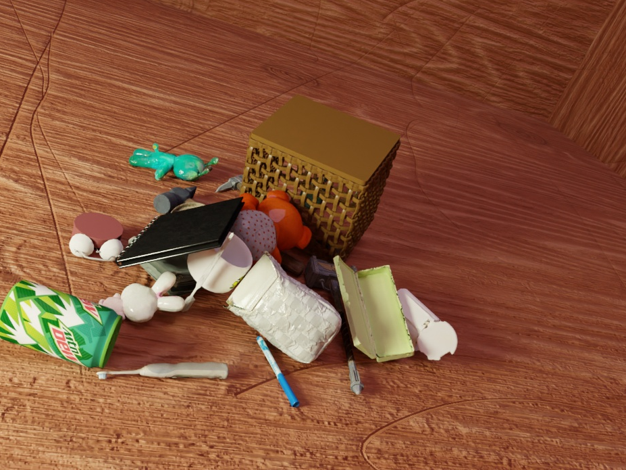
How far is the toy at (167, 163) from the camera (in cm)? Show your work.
Edge pixels: (131, 154), (208, 172)
Physical span ≈ 17.6 cm
Span in pixels = √((208 - 131)² + (172 - 154)²) = 79 px
Focal length ≈ 620 px
Depth = focal length · physical span / span in pixels = 620 · 17.6 / 79 = 138.1 cm
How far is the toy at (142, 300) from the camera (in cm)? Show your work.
Edge pixels: (98, 303), (176, 276)
Physical span ≈ 12.6 cm
Span in pixels = √((176 - 98)² + (303 - 276)²) = 83 px
Depth = focal length · physical span / span in pixels = 620 · 12.6 / 83 = 94.1 cm
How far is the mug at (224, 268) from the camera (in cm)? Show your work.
Edge pixels: (194, 280), (250, 251)
Physical span ≈ 10.4 cm
Span in pixels = √((250 - 194)² + (280 - 251)²) = 63 px
Depth = focal length · physical span / span in pixels = 620 · 10.4 / 63 = 102.3 cm
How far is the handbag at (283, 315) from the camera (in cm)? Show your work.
Edge pixels: (243, 278), (328, 345)
Physical span ≈ 17.5 cm
Span in pixels = √((328 - 243)² + (345 - 278)²) = 108 px
Depth = focal length · physical span / span in pixels = 620 · 17.5 / 108 = 100.5 cm
